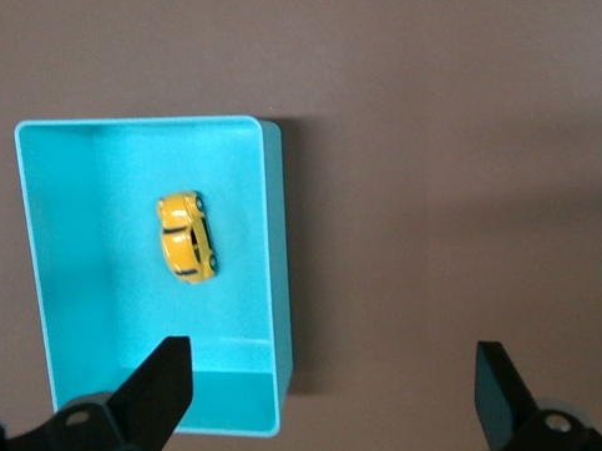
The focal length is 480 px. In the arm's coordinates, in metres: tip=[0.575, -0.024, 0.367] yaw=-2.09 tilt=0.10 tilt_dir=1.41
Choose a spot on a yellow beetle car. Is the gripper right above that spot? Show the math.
Yellow beetle car: pixel (188, 252)
Spot straight below the gripper: (387, 200)
Error right in the picture ≈ -0.216 m
Error up in the picture ≈ -0.051 m
Picture right, in the arm's axes = (cos(yaw), sin(yaw)) = (cos(-2.09), sin(-2.09)) = (-0.496, -0.868)
Picture up, in the arm's axes = (-sin(yaw), cos(yaw)) = (0.868, -0.496)
Move = error right · picture right + error up · picture up = -0.216 · (-0.496, -0.868) + (-0.051) · (0.868, -0.496) = (0.063, 0.213) m
Goal = tip + move = (0.575, -0.024) + (0.063, 0.213) = (0.638, 0.189) m
Distance to move = √(0.063² + 0.213²) = 0.222 m
Lined up (within 0.02 m)? 0.222 ≥ 0.02, so no
